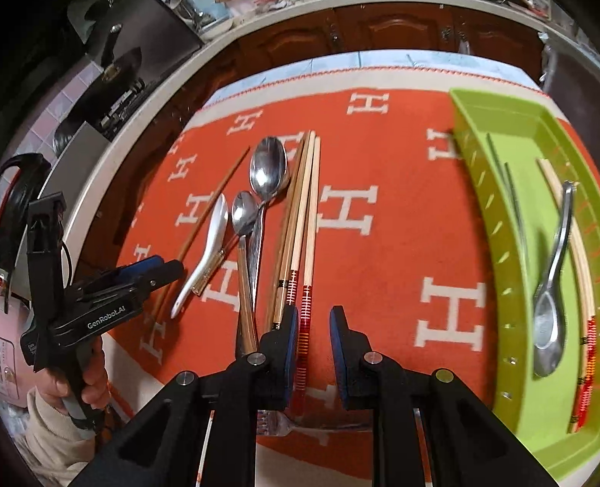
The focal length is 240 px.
Input: Compare the depth of the spot at pixel x=460, y=370 and the spot at pixel x=431, y=213; which is closer to the camera?
Output: the spot at pixel x=460, y=370
Input: Need depth of the spot at pixel x=243, y=325 from the camera. Answer in m. Roughly is fine.
Output: approx. 0.17 m
Input: What's the as-the-crow-flies distance from the spot at pixel x=243, y=325 to the spot at pixel x=431, y=213? Answer in m. Roughly is fine.
Output: approx. 0.16 m
Input: From the camera, how far is the spot at pixel x=209, y=288? Answer in m. Roughly is fine.
Output: approx. 0.20 m
